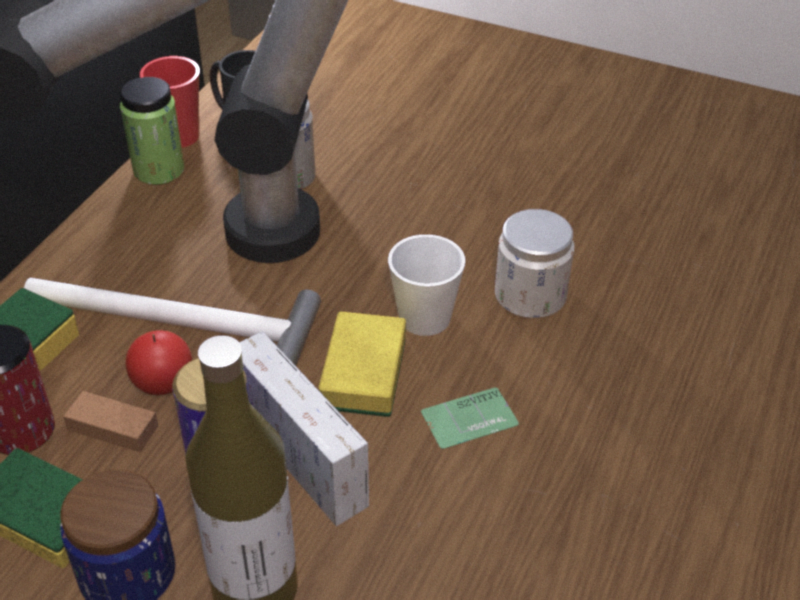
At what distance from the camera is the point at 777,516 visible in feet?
3.486

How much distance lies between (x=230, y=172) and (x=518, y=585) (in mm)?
676

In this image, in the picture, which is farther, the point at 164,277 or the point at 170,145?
the point at 170,145

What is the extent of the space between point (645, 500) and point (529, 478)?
0.111 meters

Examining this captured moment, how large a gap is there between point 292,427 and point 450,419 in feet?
0.611

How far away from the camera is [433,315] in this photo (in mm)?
1203

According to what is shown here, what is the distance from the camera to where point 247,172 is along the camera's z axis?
123.1 cm

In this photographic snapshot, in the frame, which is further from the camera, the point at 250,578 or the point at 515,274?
the point at 515,274

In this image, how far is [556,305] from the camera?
124.2cm

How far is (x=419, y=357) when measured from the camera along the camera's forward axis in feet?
3.959

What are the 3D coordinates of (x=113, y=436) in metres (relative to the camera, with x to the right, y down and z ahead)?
(-0.280, 0.133, 1.108)

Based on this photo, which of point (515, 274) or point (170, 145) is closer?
point (515, 274)

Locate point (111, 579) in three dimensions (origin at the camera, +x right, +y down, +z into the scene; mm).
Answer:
(-239, 232, 942)

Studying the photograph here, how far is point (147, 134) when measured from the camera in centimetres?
135.6

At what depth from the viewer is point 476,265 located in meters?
1.313

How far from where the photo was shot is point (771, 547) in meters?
1.038

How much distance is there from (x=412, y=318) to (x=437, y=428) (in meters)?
0.135
